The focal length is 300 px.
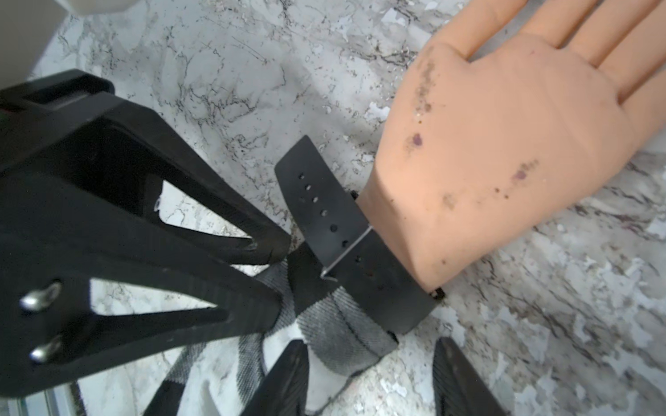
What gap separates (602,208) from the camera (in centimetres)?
11.4

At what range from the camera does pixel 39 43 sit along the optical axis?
89 mm

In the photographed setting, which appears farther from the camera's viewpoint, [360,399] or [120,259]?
[360,399]

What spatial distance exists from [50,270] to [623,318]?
185 mm

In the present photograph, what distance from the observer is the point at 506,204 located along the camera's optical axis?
102mm

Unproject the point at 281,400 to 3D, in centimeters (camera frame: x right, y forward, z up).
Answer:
(-1.2, 7.7, -4.3)

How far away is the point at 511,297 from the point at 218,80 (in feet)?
0.792

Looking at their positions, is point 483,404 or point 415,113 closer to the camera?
point 483,404

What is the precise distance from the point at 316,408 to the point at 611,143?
0.466ft

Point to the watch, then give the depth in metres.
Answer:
(363, 255), 0.102 metres

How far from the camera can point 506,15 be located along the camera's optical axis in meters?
0.117

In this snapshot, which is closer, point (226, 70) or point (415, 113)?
point (415, 113)

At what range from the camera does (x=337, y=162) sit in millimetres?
177

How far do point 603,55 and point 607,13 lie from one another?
0.016 meters

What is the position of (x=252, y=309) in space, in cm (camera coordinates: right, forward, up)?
(-2.8, 11.4, -3.4)

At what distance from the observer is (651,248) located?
4.16 inches

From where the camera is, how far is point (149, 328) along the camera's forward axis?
11.0 cm

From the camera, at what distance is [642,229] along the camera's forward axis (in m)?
0.108
